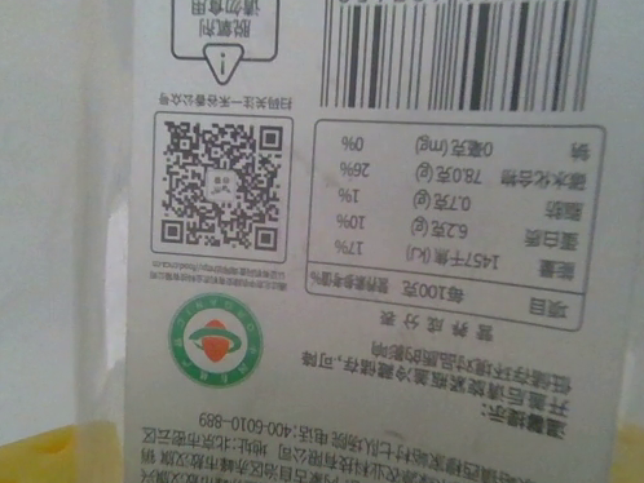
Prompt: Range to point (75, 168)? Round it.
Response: 16 cm

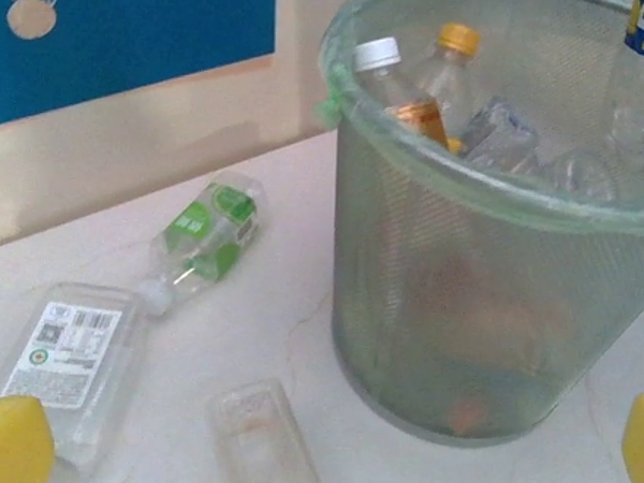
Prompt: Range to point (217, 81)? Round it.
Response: 60 cm

